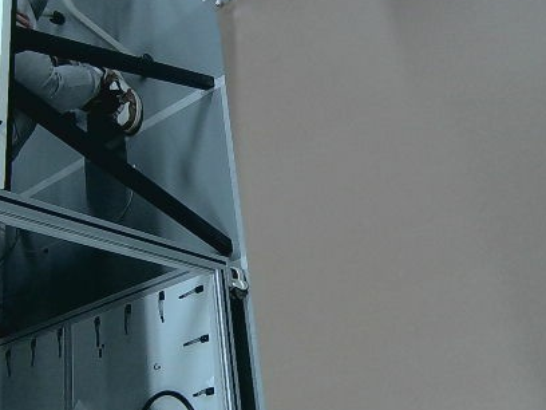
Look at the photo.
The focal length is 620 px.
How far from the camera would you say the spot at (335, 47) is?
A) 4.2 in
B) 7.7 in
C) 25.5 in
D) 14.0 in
C)

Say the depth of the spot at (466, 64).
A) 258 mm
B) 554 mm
B)

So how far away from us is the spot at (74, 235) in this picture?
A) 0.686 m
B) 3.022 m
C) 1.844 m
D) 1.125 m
D)

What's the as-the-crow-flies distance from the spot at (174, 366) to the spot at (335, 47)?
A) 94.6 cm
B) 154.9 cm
A)

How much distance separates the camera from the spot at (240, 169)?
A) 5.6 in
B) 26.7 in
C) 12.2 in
B)

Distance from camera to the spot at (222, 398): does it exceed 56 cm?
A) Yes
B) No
A)

